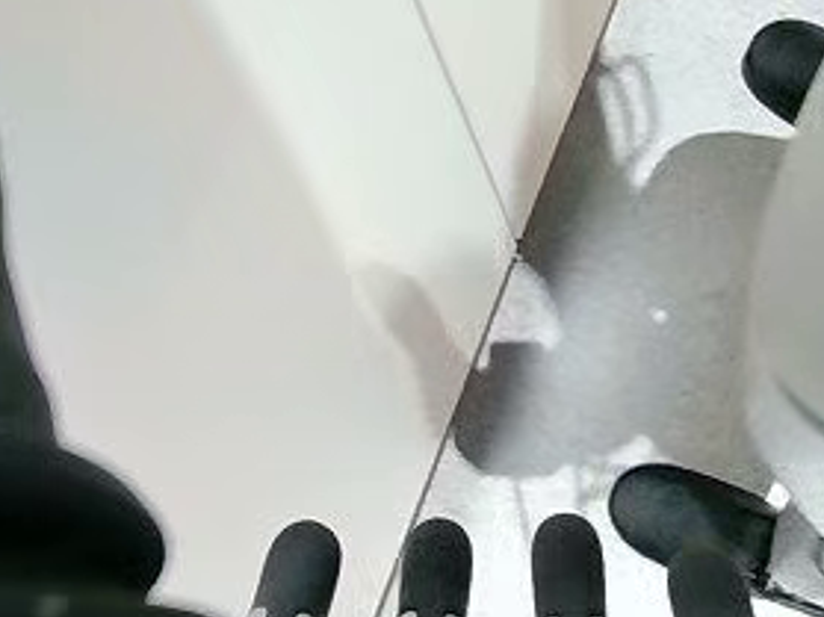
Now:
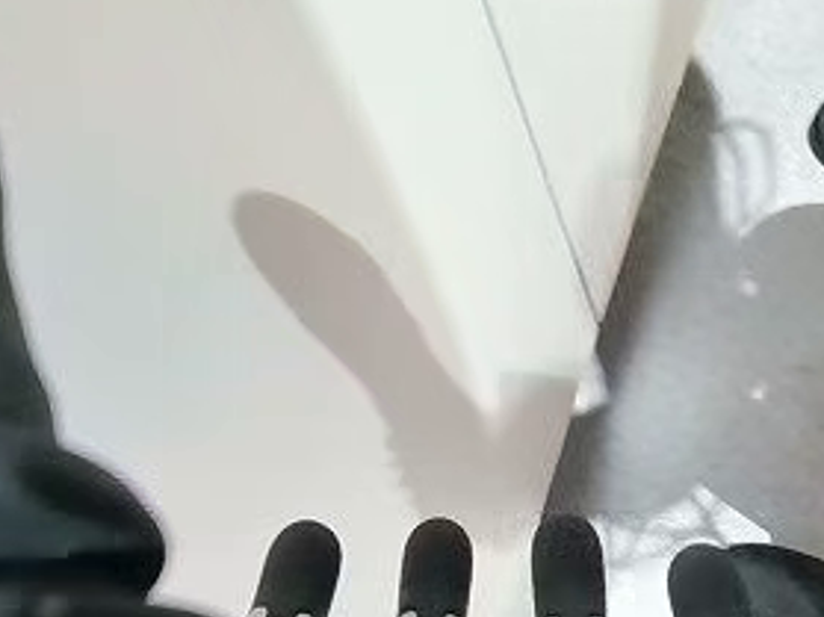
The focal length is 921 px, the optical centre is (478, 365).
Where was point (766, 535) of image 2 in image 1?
[672, 457]
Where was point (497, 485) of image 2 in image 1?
[399, 390]
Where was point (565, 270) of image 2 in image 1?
[475, 178]
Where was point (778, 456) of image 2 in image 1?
[687, 381]
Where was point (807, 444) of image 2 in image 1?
[719, 370]
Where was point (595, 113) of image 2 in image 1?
[507, 16]
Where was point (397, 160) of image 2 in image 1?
[260, 23]
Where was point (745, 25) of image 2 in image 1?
out of view
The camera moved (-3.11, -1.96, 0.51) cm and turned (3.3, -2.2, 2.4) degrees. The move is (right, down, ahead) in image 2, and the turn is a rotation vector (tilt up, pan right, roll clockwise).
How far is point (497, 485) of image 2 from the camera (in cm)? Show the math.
In image 1: (399, 390)
Lens distortion: small
With the camera's turn undone = (399, 390) rotated by (-3.3, 2.2, -2.4) degrees = (437, 446)
Shift in x = 437 - 497 = -60 px
Pixels from centre = 437 - 478 = -41 px
Depth = (focal length * move right - pixels from centre * move ahead) / shift = (921 * (-3.11) - (-41) * 0.51) / (-60) = (-2864.31 - (-20.91)) / (-60) = -2843.4 / (-60) = 47.4 cm
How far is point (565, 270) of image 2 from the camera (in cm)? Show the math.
In image 1: (475, 178)
Lens distortion: small
With the camera's turn undone = (475, 178) rotated by (-3.3, 2.2, -2.4) degrees = (504, 232)
Shift in x = 504 - 565 = -61 px
Pixels from centre = 504 - 478 = 26 px
Depth = (focal length * move right - pixels from centre * move ahead) / shift = (921 * (-3.11) - 26 * 0.51) / (-61) = (-2864.31 - 13.26) / (-61) = -2877.57 / (-61) = 47.2 cm
